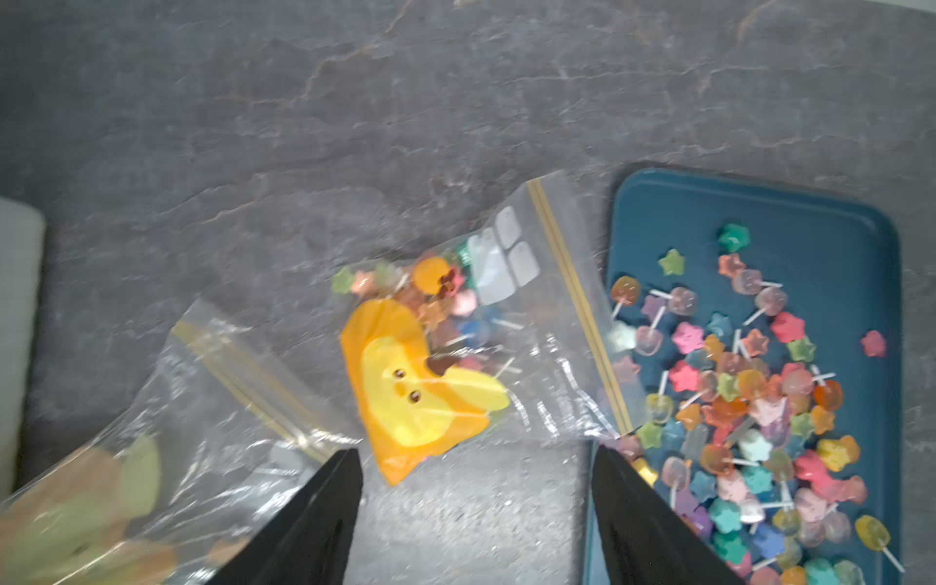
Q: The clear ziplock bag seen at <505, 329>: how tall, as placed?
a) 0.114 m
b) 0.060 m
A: b)
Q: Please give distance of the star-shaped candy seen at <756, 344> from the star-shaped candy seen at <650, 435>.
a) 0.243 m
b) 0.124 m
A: b)
